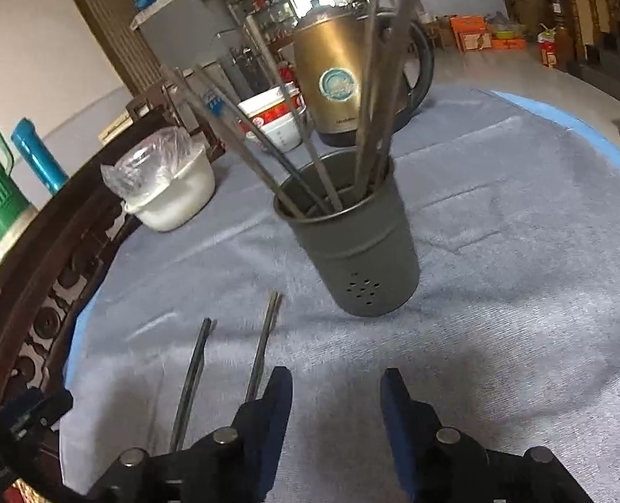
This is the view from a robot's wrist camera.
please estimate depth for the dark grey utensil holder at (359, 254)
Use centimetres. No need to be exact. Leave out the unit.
19
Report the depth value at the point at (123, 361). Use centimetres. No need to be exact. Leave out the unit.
33
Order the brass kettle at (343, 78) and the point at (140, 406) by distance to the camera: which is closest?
point at (140, 406)
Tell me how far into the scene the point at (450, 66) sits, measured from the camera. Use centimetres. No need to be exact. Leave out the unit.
258
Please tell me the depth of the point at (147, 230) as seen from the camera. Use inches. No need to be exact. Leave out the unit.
24
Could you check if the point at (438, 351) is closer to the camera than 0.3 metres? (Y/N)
Y.
